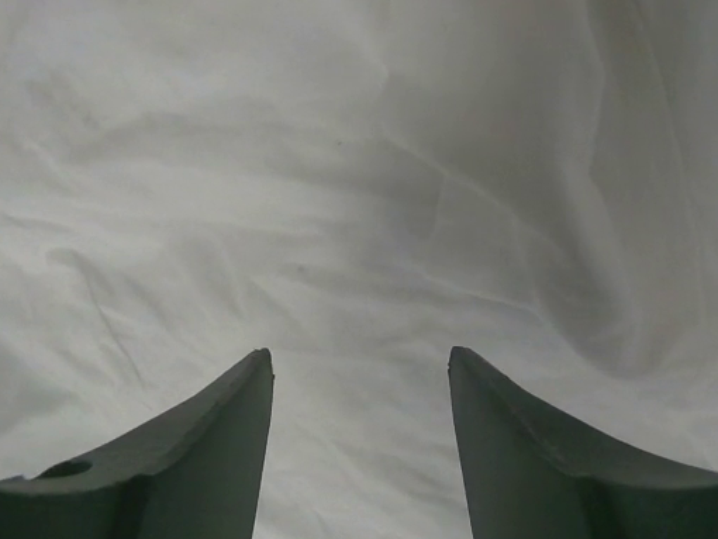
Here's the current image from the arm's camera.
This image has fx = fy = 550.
(1) What is the distance between the surface at 320,132 and the surface at 715,321, measured point to point? Give it in cm. Number only.
Solution: 12.5
(2) Tell me which of the surface at 320,132 and the surface at 240,425 is more distant from the lens.
Solution: surface at 320,132
(3) Which one is less deep in the scene, the surface at 570,445 or the surface at 715,321?
Solution: surface at 570,445
(4) the camera and the surface at 706,294 less than 36 cm apart? (Y/N)
Solution: Y
(5) Judge whether the surface at 656,434 lies more than 8 cm away from the camera. (Y/N)
Solution: Y
(6) How far back from the lens is the surface at 690,197? Give it in cm. Number only.
Solution: 13.9
(7) Distance of the surface at 690,197 relative to the surface at 240,425? Give it in cm. Number only.
Solution: 12.3
(8) how far apart the surface at 656,434 and the surface at 570,445
Give it in cm. Number only.
Solution: 10.3
